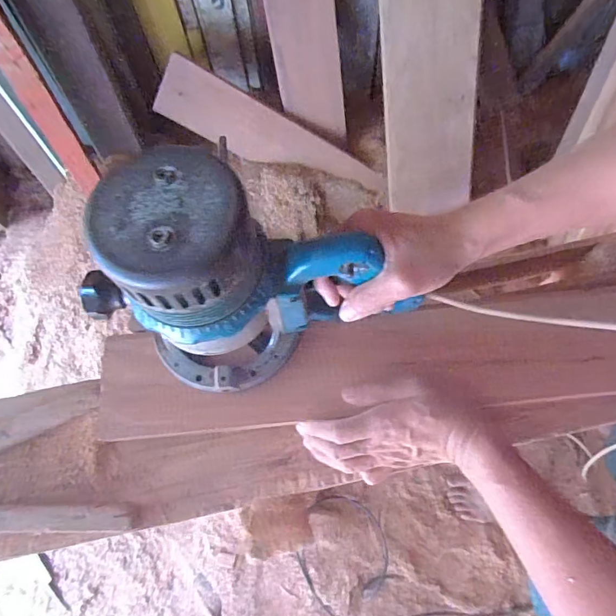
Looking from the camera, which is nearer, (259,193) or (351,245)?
(351,245)

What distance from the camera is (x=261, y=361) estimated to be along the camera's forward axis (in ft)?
1.397

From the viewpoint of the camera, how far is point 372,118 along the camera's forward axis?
1.171 meters

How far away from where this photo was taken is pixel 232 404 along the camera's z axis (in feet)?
1.406

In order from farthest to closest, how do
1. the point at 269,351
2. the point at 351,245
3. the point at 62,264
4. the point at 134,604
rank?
1. the point at 62,264
2. the point at 134,604
3. the point at 269,351
4. the point at 351,245

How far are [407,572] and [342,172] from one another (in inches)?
38.85

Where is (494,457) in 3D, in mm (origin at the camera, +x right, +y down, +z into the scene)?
(155, 124, 365)

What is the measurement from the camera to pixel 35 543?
0.418 m

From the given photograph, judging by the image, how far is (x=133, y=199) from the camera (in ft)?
0.884

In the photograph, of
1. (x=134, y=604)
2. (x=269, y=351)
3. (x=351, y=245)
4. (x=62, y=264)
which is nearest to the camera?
(x=351, y=245)

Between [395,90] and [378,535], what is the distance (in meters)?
1.045

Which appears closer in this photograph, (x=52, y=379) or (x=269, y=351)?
(x=269, y=351)

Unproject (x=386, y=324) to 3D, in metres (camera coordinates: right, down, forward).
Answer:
(0.080, 0.017, 0.446)

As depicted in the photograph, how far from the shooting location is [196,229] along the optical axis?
0.262 metres

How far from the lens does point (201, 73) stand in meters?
0.936

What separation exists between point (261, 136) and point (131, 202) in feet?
2.816

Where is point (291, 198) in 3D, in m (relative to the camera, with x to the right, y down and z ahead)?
(-0.041, -0.279, 1.111)

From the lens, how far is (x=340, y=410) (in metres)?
0.430

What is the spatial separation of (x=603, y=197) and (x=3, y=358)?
132.9 cm

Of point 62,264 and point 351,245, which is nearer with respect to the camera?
point 351,245

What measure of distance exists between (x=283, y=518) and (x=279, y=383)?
134 millimetres

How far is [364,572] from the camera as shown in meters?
1.028

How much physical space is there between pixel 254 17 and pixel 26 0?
480 millimetres
